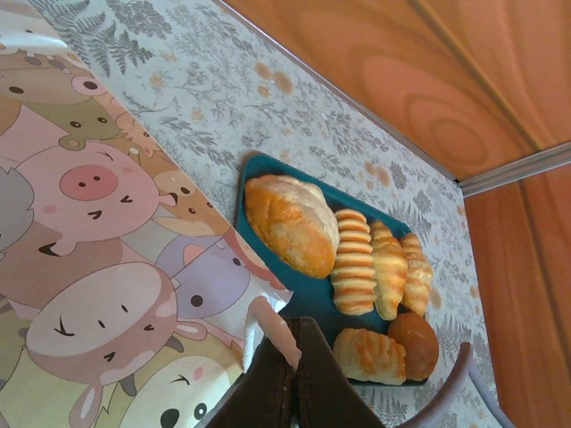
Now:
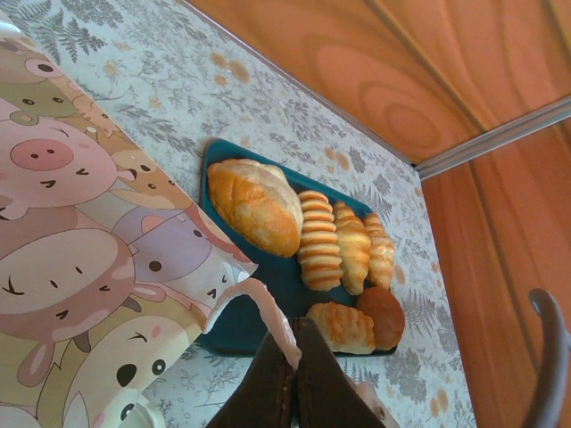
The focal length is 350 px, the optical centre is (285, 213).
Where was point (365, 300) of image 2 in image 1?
[398, 326]
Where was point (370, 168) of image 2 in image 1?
[411, 184]
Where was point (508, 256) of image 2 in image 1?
[558, 287]
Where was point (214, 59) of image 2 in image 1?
[258, 69]
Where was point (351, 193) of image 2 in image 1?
[390, 211]
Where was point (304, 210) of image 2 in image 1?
[341, 230]
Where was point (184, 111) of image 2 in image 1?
[225, 123]
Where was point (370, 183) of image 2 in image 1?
[410, 200]
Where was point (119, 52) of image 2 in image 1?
[166, 63]
